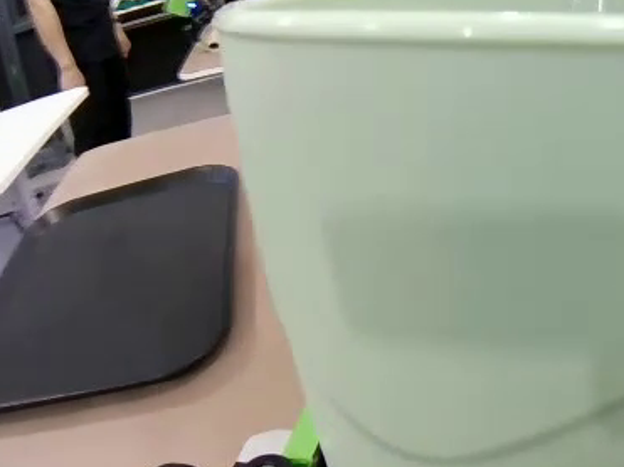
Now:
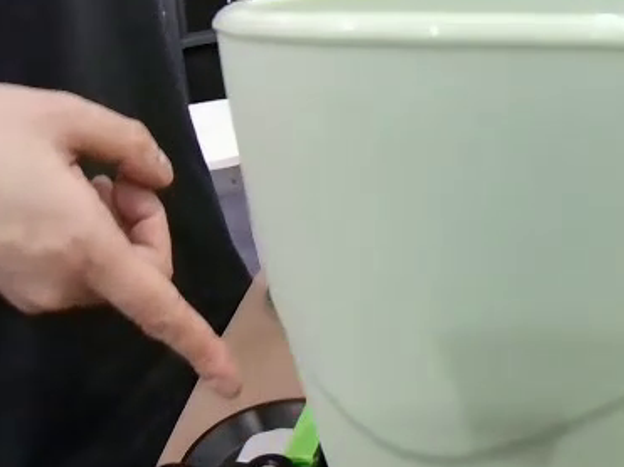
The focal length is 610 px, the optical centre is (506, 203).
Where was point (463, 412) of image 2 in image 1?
moved
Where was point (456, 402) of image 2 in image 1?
moved
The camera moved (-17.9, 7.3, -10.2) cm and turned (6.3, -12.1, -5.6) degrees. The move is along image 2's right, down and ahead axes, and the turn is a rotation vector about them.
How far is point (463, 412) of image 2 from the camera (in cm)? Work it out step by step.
Match in image 1: it moved, so can't triangulate
Estimated depth: about 7.1 cm
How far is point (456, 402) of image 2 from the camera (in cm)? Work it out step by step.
Match in image 1: it moved, so can't triangulate
Estimated depth: about 7.0 cm
